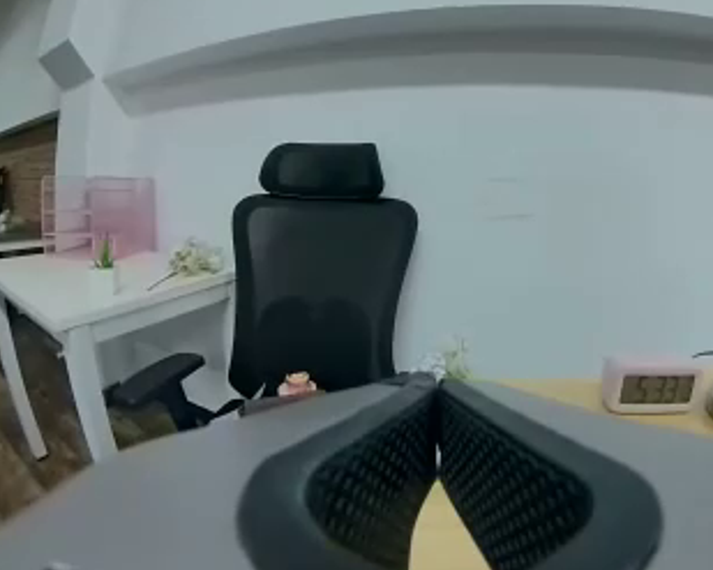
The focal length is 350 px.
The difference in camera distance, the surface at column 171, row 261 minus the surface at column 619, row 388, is 66.4 cm.
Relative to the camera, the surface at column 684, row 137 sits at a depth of 56.6 cm.
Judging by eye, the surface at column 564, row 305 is 81.0 cm from the camera.
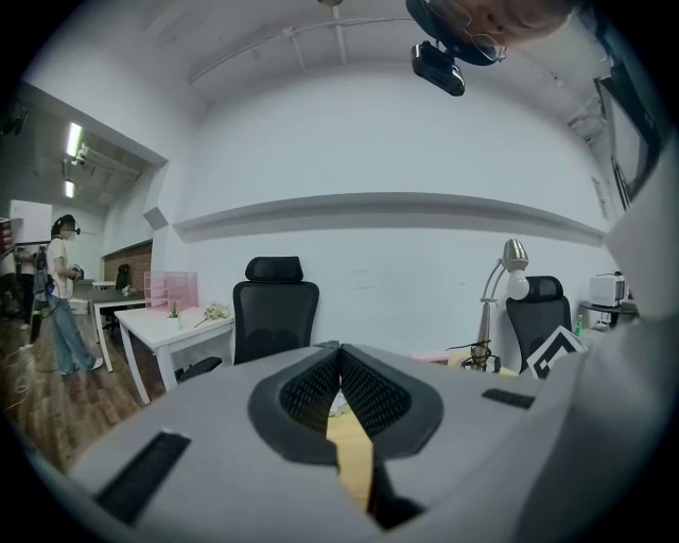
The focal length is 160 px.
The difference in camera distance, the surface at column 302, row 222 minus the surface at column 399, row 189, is 22.3 cm.
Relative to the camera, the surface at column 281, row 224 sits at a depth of 99.2 cm.
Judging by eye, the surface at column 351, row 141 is 79.5 cm from the camera.
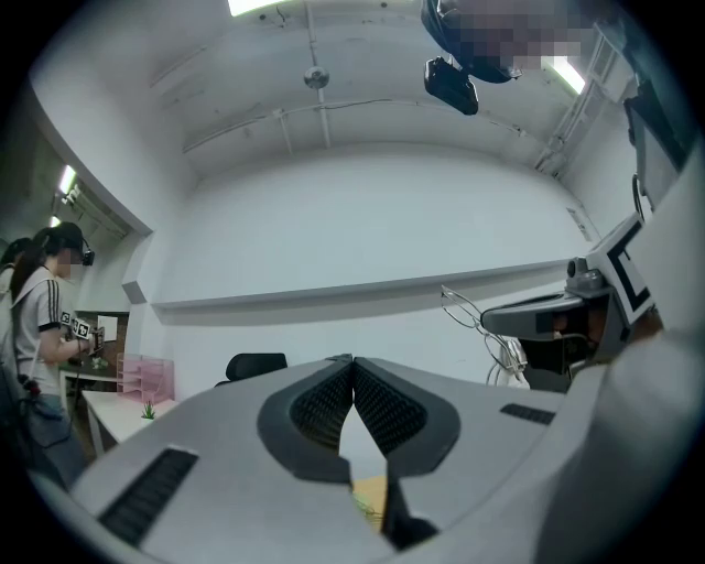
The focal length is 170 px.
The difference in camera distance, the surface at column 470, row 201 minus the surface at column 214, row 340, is 20.9 cm.
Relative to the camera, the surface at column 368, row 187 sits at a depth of 113.5 cm.
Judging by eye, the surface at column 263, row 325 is 90.9 cm from the camera.
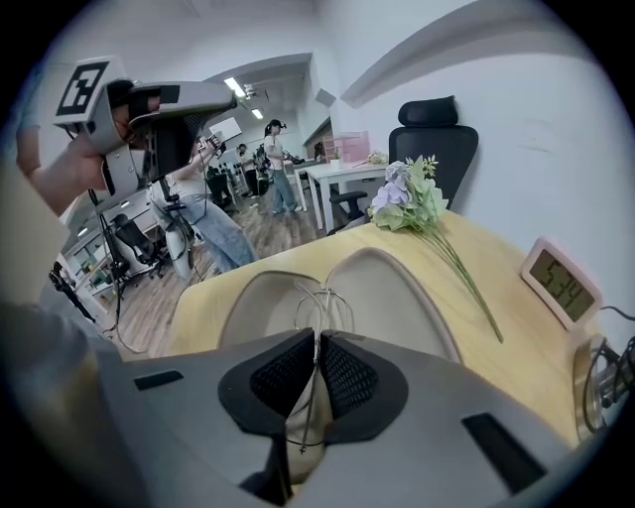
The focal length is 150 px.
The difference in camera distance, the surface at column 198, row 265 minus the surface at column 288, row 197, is -78.3 cm.
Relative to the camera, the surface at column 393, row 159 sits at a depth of 76.1 cm.
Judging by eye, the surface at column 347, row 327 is 13.1 cm from the camera.
